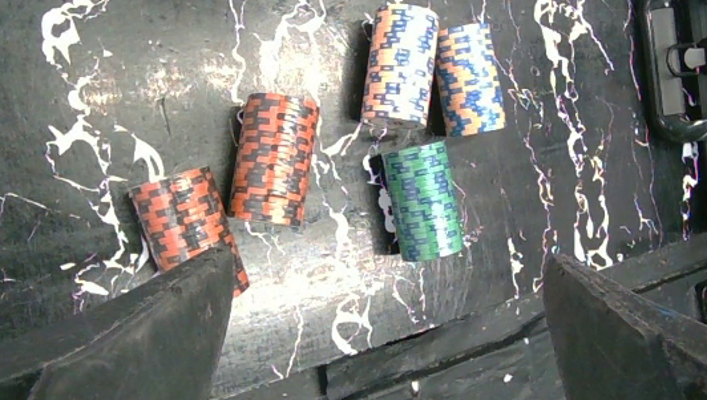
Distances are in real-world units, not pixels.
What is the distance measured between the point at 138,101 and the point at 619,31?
1.219 ft

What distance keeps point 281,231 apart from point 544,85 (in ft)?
0.744

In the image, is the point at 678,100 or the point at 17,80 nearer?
the point at 17,80

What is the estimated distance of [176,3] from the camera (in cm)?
31.4

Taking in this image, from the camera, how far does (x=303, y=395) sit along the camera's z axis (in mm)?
356

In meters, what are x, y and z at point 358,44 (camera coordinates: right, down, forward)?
(0.003, -0.097, 0.358)

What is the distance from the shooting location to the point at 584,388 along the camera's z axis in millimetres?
115

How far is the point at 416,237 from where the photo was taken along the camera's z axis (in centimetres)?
34.0

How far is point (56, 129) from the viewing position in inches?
11.47

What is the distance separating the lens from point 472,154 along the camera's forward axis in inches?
15.53

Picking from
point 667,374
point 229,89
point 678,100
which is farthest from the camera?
point 678,100

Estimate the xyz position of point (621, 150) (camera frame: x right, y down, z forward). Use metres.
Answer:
(0.220, -0.040, 0.456)

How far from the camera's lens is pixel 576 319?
12.0cm

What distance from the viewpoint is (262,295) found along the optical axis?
1.098ft

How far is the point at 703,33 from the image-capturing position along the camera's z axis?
18.20 inches

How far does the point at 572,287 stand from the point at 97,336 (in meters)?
0.093

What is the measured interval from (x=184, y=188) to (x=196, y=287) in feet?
0.533

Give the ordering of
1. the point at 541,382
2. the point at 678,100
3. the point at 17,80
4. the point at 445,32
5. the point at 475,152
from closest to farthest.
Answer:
the point at 17,80
the point at 445,32
the point at 475,152
the point at 541,382
the point at 678,100

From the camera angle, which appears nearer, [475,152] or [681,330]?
[681,330]

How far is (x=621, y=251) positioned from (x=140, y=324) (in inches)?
17.33

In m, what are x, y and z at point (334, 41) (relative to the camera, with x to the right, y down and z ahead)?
(-0.011, -0.096, 0.351)

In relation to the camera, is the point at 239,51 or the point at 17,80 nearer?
the point at 17,80
